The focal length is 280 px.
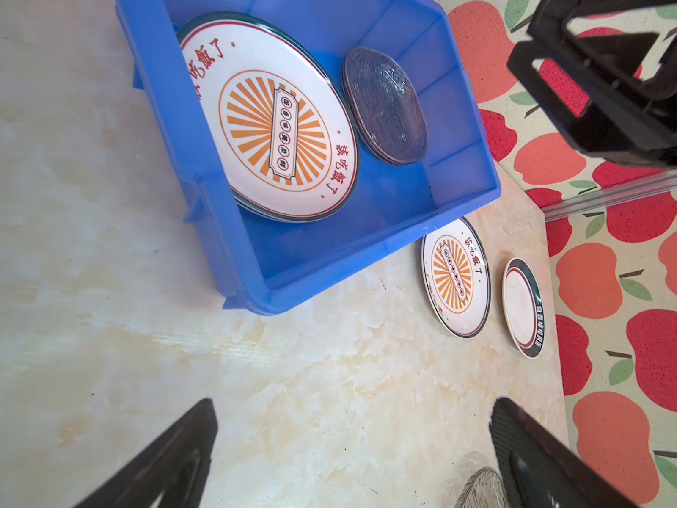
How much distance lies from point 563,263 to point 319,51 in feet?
2.651

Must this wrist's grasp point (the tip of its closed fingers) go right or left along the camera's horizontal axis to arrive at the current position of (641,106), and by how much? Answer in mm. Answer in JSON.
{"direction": "right", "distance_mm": 128}

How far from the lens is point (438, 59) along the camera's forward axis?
0.371m

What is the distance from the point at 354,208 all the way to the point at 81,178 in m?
0.231

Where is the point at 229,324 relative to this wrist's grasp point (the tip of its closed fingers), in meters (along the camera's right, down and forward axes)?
(-0.091, 0.002, 0.137)

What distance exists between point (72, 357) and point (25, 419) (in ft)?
0.104

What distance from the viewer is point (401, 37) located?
36.5 centimetres

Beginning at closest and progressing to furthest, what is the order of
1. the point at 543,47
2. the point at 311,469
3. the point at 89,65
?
the point at 543,47 → the point at 89,65 → the point at 311,469

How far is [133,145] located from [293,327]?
0.593ft

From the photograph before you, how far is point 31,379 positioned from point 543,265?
865mm

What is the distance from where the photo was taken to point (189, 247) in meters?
0.225

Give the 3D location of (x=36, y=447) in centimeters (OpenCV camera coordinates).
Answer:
(-16.2, 9.7, 16.5)

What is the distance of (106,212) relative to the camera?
0.656ft

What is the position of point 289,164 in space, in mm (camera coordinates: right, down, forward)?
(-45, -78, 267)

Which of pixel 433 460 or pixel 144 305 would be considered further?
pixel 433 460

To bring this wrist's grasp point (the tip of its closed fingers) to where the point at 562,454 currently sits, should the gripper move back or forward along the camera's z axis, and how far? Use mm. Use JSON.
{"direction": "back", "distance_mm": 29}

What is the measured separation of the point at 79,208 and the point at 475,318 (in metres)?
0.465

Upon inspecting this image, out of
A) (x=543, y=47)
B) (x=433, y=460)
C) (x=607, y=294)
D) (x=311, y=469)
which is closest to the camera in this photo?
(x=543, y=47)

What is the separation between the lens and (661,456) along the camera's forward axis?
520 millimetres

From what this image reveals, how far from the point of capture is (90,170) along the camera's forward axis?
0.198m

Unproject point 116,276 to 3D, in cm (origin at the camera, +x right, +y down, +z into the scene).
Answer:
(-14.5, 1.3, 19.7)

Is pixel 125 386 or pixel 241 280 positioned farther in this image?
pixel 125 386

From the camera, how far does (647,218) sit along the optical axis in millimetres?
635

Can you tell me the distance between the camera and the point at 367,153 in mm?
361

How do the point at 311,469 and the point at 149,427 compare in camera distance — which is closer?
the point at 149,427

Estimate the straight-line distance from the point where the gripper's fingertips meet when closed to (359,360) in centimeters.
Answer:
21.3

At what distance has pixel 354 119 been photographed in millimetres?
321
